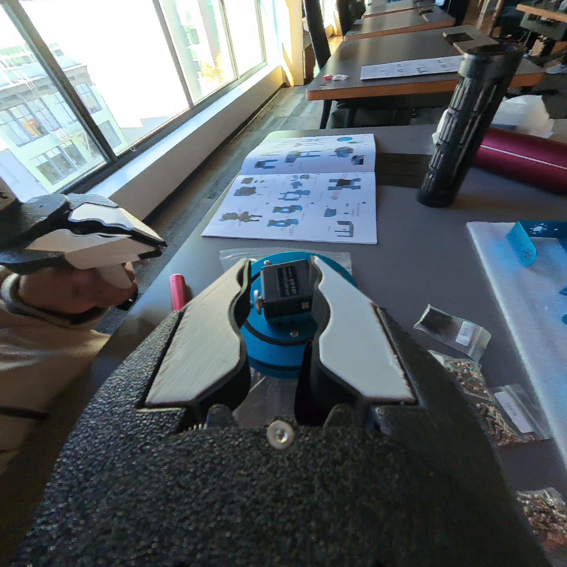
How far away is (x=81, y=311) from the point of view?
0.278 metres

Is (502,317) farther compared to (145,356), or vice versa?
(502,317)

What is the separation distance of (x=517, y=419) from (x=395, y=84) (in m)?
1.057

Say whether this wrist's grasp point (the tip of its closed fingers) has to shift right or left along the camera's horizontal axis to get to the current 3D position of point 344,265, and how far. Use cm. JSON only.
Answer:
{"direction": "right", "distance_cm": 8.4}

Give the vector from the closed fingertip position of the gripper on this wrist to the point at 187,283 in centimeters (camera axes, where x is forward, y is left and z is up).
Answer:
(18.9, 13.6, -1.5)

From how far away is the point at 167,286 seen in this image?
342 mm

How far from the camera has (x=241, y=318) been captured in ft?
0.341

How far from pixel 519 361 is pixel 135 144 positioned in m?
2.550

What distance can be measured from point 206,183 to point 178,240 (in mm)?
810

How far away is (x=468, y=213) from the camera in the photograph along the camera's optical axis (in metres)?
0.362

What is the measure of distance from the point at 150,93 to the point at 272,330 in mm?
2788

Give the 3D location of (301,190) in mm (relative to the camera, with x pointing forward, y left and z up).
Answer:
(458, -36, 179)

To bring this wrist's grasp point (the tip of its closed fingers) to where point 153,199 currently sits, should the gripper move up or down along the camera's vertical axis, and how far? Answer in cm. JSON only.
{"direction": "up", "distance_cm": 64.7}

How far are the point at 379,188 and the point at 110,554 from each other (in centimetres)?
49.7

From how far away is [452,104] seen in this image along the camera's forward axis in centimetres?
30.1

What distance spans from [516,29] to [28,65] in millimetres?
4505

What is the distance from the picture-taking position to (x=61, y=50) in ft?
4.792

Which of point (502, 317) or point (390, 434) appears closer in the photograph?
point (390, 434)

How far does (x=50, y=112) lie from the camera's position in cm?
148.5

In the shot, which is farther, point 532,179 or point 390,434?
point 532,179

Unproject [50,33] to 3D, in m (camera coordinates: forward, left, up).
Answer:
(1.400, 1.372, 1.473)

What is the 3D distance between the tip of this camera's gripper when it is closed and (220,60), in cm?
396.4

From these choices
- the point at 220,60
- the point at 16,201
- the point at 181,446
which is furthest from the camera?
the point at 220,60

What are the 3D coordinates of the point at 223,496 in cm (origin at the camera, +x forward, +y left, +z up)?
(4.3, 1.1, -3.8)

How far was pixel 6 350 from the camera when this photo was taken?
24.5 centimetres

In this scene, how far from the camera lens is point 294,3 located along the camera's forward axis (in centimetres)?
341.4

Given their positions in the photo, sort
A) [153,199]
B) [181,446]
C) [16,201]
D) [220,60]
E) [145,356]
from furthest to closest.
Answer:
[220,60]
[153,199]
[16,201]
[145,356]
[181,446]
